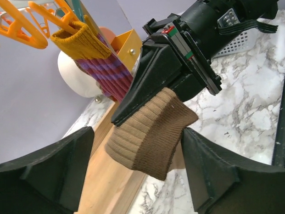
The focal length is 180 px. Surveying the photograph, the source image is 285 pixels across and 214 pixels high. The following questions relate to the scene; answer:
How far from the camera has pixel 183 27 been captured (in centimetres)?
15.0

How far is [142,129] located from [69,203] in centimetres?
7.2

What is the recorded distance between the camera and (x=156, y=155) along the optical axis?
5.56 inches

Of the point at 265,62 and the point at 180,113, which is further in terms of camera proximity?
the point at 265,62

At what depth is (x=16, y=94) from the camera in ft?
2.082

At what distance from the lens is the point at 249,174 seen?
5.3 centimetres

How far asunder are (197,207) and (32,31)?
183 millimetres

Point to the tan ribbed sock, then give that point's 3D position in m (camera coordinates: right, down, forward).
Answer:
[150, 135], at (0.006, 0.023, 0.145)

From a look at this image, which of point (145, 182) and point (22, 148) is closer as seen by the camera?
point (145, 182)

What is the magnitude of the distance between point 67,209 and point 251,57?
2.002 ft

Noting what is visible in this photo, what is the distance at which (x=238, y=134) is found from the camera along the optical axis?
1.313 feet

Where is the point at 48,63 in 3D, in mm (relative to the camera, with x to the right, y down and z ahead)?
(-367, -170, 706)

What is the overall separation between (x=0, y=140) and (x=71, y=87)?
0.979ft

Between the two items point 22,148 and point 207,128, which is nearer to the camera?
point 207,128

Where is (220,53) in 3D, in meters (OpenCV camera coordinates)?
(0.256, -0.175, 0.585)

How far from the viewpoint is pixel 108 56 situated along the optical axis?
0.203 metres

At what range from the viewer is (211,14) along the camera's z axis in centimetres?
16.5

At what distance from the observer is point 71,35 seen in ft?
0.671
